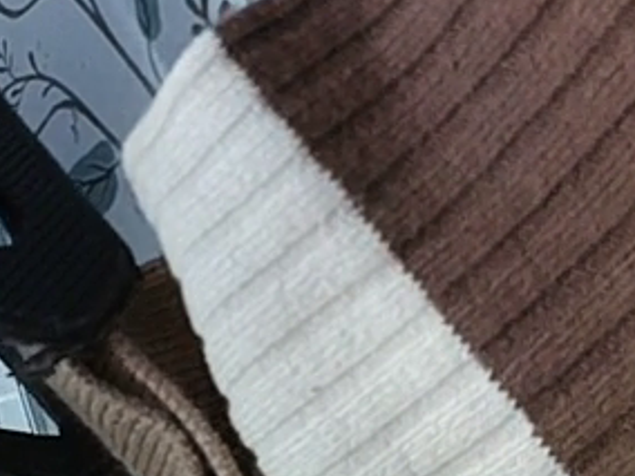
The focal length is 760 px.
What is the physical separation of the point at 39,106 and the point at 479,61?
0.13 metres

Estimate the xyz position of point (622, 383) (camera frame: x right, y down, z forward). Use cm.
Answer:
(2.7, 1.3, 6.4)

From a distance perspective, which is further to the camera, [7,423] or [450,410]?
[7,423]

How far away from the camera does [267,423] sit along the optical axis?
83 millimetres

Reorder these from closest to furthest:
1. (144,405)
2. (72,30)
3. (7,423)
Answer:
(144,405), (72,30), (7,423)

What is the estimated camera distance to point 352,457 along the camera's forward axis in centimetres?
7.8

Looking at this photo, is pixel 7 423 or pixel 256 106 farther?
pixel 7 423

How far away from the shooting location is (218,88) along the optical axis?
87 millimetres

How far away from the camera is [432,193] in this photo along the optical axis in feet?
0.25

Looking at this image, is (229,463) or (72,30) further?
(72,30)

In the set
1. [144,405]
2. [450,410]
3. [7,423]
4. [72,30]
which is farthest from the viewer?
[7,423]

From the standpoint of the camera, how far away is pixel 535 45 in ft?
0.23

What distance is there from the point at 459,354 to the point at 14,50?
0.509ft

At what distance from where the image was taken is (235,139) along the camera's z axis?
0.09 meters

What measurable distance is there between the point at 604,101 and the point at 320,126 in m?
0.03

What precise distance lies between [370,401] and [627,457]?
2.6 cm

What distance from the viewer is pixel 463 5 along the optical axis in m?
0.07

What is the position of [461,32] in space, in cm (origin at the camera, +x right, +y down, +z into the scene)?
(1.5, -2.1, 7.5)

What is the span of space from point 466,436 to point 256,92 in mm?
44

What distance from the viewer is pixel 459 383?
2.86 inches

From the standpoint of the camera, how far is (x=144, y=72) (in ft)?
0.44

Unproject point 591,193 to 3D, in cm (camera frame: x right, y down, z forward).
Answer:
(2.5, -0.4, 6.6)
